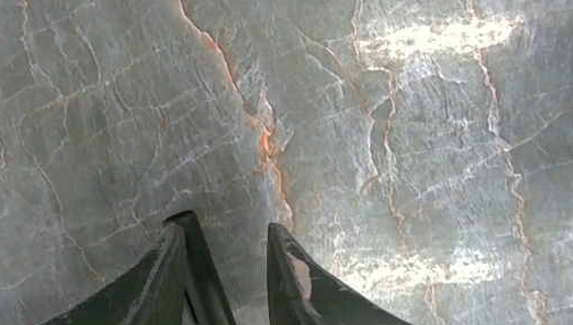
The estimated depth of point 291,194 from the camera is 16 centimeters.
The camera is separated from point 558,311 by 18 centimeters.
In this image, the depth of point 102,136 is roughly 15 centimeters.
